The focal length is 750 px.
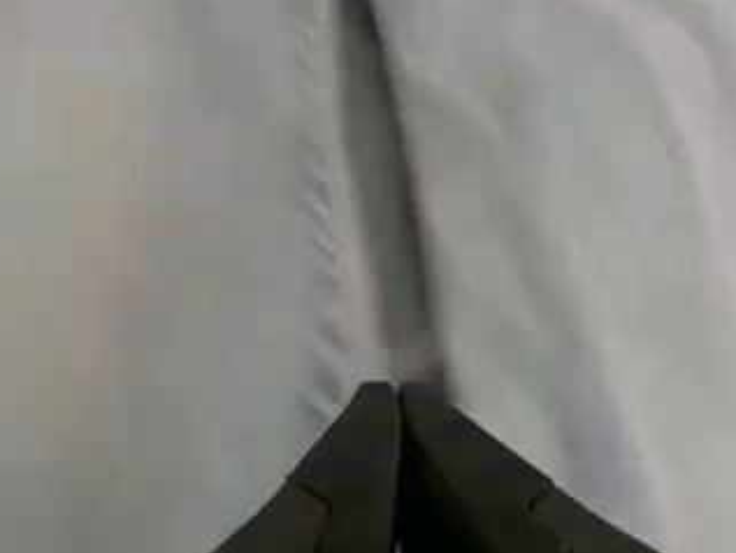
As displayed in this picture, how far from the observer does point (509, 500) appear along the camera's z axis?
0.071 meters

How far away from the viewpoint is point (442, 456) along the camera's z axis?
0.081 metres

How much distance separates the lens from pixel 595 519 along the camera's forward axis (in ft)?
0.223

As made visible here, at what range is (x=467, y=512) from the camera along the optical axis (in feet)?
0.225

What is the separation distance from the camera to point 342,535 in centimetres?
6.3

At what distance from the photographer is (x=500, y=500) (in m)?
0.071

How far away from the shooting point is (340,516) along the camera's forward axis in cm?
6.6

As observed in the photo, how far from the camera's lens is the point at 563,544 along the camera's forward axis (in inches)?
2.48
